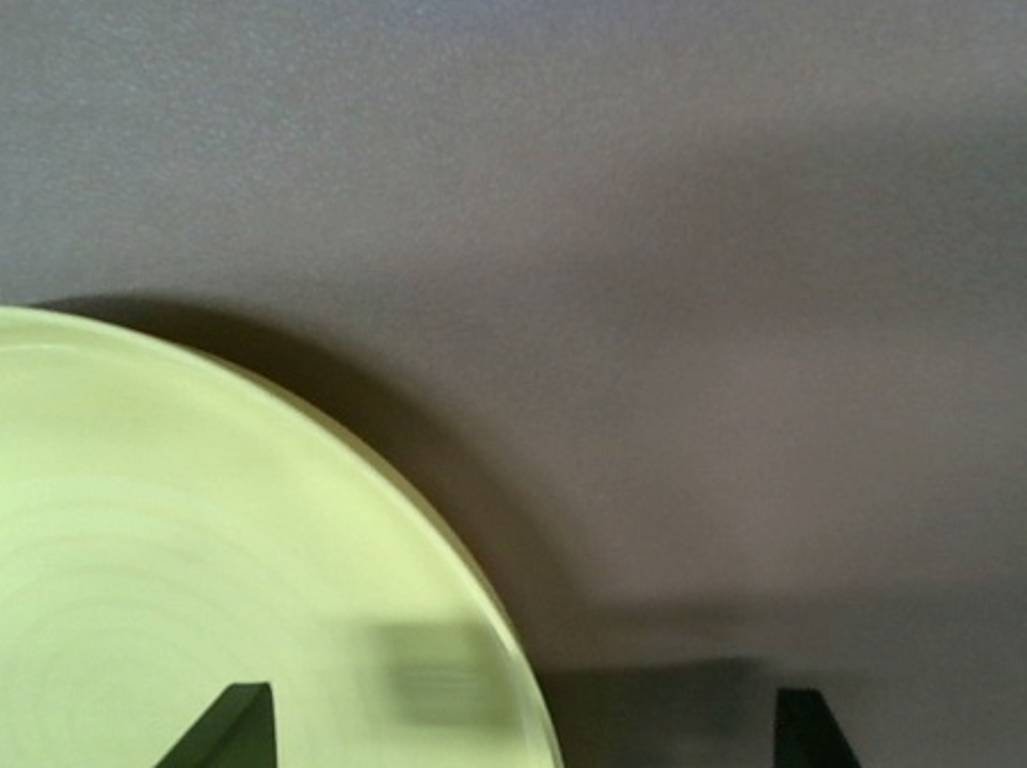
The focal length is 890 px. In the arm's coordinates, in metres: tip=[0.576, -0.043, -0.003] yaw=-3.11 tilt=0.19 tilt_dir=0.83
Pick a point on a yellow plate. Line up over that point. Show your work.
Yellow plate: at (113, 526)
Where the gripper would land: (535, 714)
Gap right in the picture: about -0.078 m
Gap up in the picture: about 0.034 m
Picture right, in the arm's axes = (cos(yaw), sin(yaw)) = (cos(-3.11), sin(-3.11)) = (-1.000, -0.032)
Picture up, in the arm's axes = (-sin(yaw), cos(yaw)) = (0.032, -1.000)
Move = gap right * picture right + gap up * picture up = -0.078 * (-1.000, -0.032) + 0.034 * (0.032, -1.000) = (0.079, -0.032) m
New position = tip + move = (0.576, -0.043) + (0.079, -0.032) = (0.655, -0.075) m
Distance to move = sqrt(0.079^2 + (-0.032)^2) = 0.085 m
Lined up already (within 0.02 m)? 0.085 >= 0.02, so no
